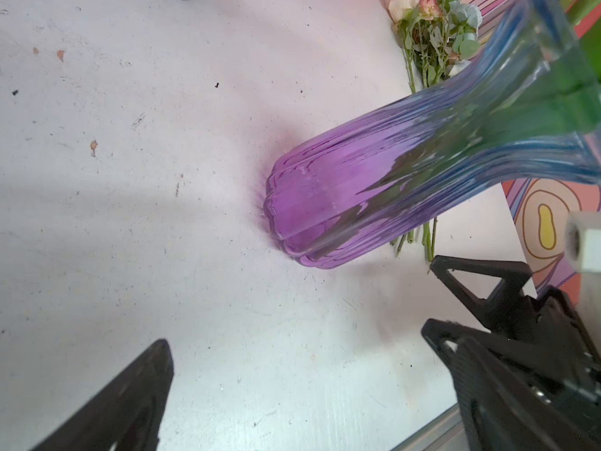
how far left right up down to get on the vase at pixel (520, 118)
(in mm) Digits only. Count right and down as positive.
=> (+91, -53)
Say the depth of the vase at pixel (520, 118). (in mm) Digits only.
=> 130
